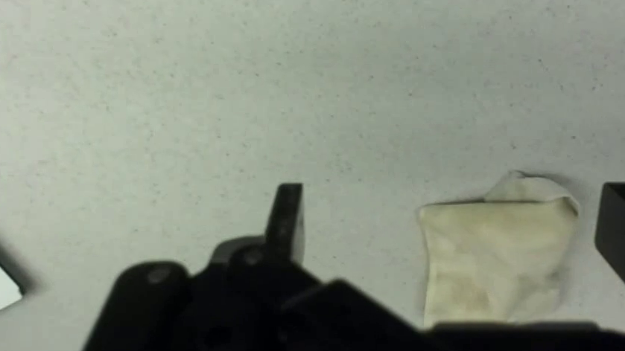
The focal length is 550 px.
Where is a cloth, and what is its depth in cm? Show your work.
Location: (497, 239)
Endpoints: (427, 251), (567, 244)
Size in pixels = sqrt((567 - 427)**2 + (251 - 244)**2) = 140 px
True size ~ 11.8 cm
Distance from the camera = focal length * true size / size in pixels = 550 * 11.8 / 140 = 46.4 cm
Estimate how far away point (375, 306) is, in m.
0.093
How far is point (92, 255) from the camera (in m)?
0.513
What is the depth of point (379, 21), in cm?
41.8
